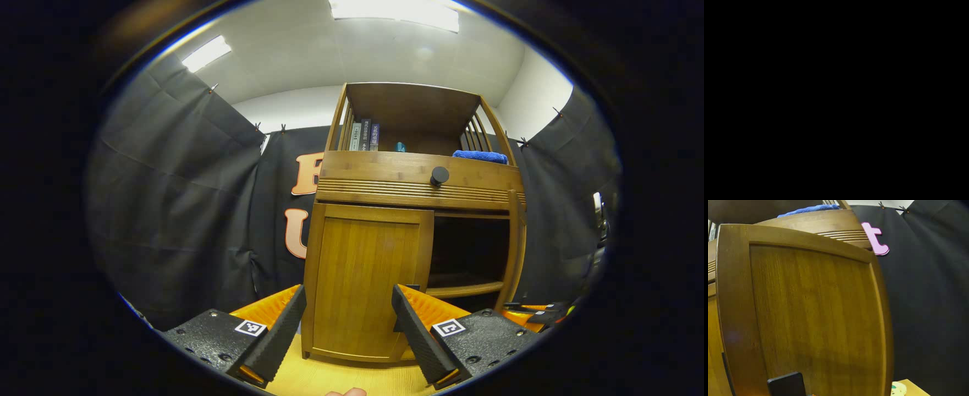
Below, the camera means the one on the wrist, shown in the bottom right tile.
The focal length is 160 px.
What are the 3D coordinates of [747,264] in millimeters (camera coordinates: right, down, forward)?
(-87, -43, 136)

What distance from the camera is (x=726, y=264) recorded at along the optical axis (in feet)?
0.394

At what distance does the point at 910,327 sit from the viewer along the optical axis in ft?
2.849

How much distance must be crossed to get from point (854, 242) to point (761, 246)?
22.8 centimetres

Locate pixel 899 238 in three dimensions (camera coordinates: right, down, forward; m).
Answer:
(0.461, -0.487, 0.977)

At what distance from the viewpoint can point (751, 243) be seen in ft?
0.471

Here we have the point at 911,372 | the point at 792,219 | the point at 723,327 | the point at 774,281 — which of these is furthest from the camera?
the point at 911,372

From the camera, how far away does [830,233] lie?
0.335 m

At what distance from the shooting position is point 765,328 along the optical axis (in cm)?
13.2

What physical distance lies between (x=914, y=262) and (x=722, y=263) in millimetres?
1069

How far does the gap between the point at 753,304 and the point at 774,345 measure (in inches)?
1.96

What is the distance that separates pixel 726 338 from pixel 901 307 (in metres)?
0.914

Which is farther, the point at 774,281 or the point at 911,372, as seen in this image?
the point at 911,372

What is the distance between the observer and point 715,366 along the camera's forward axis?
0.819ft

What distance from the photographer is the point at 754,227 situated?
0.149m

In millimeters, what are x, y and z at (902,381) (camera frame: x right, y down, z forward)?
(441, 522, 785)

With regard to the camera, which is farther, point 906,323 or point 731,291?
point 906,323

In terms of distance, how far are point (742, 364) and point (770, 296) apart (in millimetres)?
80

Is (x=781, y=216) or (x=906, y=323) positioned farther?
(x=906, y=323)

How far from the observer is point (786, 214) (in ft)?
1.260

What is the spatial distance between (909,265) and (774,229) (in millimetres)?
957

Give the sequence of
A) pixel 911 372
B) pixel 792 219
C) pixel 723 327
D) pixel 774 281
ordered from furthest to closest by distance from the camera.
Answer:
pixel 911 372, pixel 792 219, pixel 774 281, pixel 723 327

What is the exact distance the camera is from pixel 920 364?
829mm
